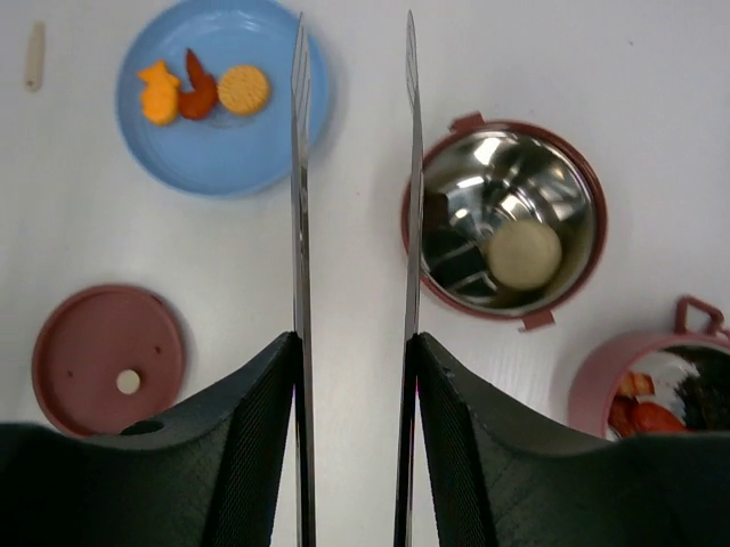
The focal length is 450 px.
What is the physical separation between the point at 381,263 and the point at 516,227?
12.1 cm

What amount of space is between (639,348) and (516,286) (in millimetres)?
101

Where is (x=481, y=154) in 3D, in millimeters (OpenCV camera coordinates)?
(90, -95, 344)

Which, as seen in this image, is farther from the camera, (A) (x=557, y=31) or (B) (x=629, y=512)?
(A) (x=557, y=31)

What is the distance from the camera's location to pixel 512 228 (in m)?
0.37

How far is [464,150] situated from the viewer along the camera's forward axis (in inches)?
13.24

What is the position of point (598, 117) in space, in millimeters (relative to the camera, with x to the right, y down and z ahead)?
(217, -149, 412)

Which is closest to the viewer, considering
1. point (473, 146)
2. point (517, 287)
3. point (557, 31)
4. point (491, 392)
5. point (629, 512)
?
point (629, 512)

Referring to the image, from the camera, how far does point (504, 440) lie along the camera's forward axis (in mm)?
66

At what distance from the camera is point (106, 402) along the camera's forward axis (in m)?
0.40

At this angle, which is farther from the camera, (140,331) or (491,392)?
(140,331)

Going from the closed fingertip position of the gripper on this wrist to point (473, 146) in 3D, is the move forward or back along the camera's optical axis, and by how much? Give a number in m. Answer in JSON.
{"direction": "forward", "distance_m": 0.185}

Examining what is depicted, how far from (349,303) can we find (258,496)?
0.32 meters

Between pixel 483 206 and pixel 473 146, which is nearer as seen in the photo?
pixel 473 146

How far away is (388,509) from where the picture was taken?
0.39 meters

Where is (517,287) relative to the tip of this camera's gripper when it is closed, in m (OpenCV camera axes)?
(0.129, -0.012, 0.218)

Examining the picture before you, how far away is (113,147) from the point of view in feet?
1.42

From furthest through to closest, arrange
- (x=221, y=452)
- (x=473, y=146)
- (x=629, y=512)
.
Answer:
1. (x=473, y=146)
2. (x=221, y=452)
3. (x=629, y=512)

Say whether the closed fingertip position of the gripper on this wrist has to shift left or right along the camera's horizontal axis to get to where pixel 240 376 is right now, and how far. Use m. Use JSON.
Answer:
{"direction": "left", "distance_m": 0.025}

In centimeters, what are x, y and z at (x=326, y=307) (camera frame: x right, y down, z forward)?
(-3.5, 2.7, 40.8)

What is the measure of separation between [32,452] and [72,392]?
1.498ft

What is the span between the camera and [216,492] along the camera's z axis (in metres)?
0.06

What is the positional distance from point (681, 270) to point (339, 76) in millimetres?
362

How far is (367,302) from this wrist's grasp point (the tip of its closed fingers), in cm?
25.8

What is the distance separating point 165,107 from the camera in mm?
413

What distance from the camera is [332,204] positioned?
1.367 feet

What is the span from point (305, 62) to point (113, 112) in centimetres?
19.5
